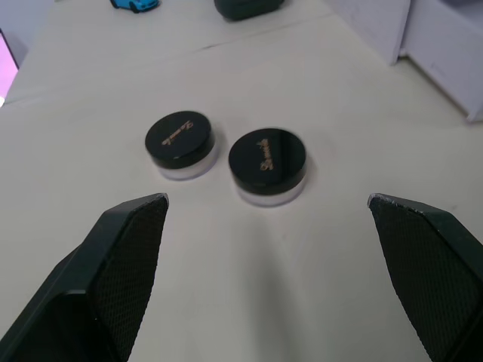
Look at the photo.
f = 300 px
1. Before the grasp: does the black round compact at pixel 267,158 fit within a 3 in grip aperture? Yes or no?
Yes.
